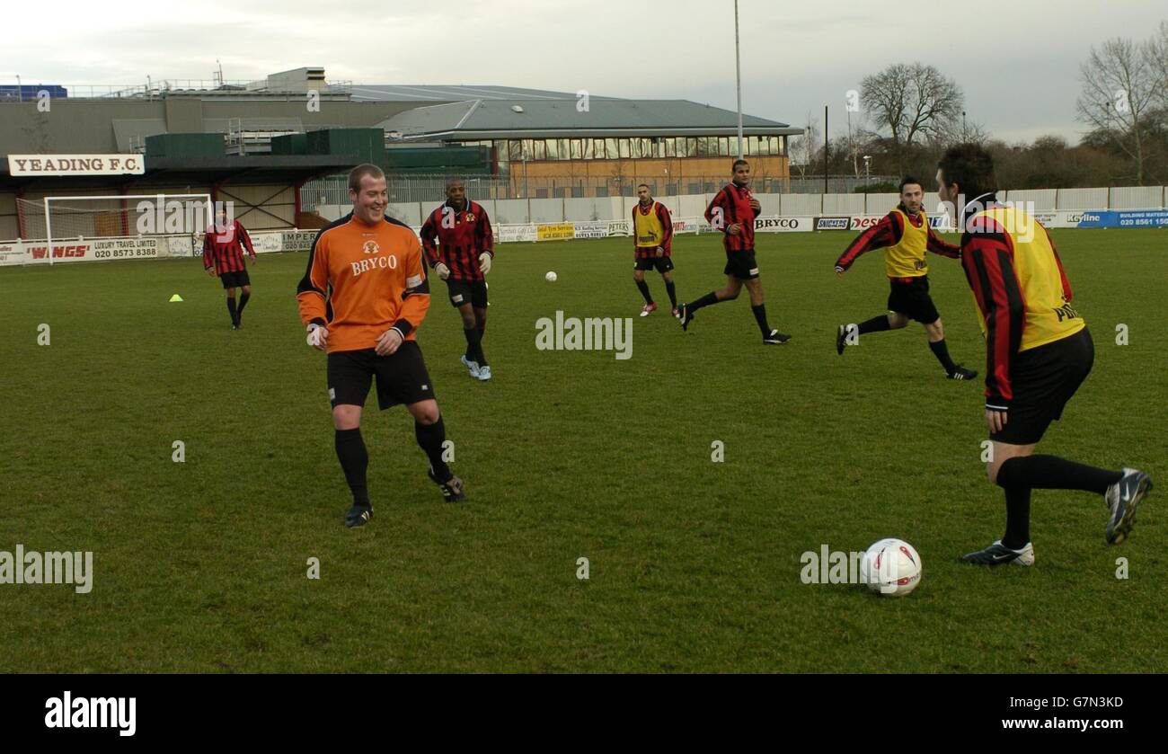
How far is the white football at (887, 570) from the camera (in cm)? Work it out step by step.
Endpoints: (859, 567), (922, 567)
Physical size ≈ 29.5 cm
Size in the image = 922 - 859 = 63 px
Focal length ≈ 1100 px
Distance = focal length × physical size / size in the image = 1100 × 29.5 / 63 = 515.1 cm
